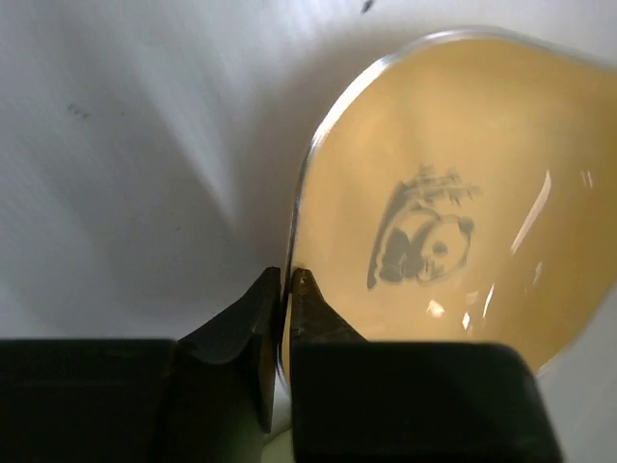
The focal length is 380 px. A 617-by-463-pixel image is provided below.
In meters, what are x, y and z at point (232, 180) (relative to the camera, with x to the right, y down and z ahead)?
(-0.024, -0.019, 0.131)

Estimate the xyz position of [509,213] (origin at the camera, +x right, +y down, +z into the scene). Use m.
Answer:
(0.095, -0.010, 0.171)

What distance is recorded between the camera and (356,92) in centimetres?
12.7

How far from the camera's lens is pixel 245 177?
0.132 metres

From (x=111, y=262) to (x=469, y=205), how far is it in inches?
5.74

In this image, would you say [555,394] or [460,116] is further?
[555,394]

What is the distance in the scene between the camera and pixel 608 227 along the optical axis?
0.169 meters

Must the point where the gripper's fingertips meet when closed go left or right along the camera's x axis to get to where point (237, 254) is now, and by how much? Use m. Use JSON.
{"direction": "left", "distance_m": 0.019}

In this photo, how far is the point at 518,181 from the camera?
0.539 feet

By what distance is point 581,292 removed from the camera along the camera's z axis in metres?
0.185

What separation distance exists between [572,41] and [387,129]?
0.073 m

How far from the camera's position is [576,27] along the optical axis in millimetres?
133

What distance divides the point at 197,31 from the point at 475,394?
114 millimetres

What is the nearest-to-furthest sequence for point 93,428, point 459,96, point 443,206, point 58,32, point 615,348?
point 93,428, point 58,32, point 459,96, point 443,206, point 615,348

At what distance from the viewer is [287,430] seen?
0.198m

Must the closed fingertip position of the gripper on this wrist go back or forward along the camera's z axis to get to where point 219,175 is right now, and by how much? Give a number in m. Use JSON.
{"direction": "back", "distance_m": 0.020}

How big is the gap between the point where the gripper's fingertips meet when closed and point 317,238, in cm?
1.9

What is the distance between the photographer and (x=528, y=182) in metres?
0.166

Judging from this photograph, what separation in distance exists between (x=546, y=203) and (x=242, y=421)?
16.9 cm

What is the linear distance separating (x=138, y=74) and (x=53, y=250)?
2.64 inches

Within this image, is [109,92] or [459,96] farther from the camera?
[459,96]

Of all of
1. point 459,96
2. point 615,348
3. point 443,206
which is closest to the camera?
point 459,96

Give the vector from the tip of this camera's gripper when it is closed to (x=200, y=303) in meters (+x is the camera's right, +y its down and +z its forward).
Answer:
(-0.035, 0.011, 0.003)

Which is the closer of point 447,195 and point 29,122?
point 29,122

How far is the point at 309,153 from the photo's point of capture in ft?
0.440

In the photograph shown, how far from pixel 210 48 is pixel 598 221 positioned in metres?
0.179

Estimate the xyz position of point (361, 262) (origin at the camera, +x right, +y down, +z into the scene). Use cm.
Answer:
(2.6, 1.2, 16.2)
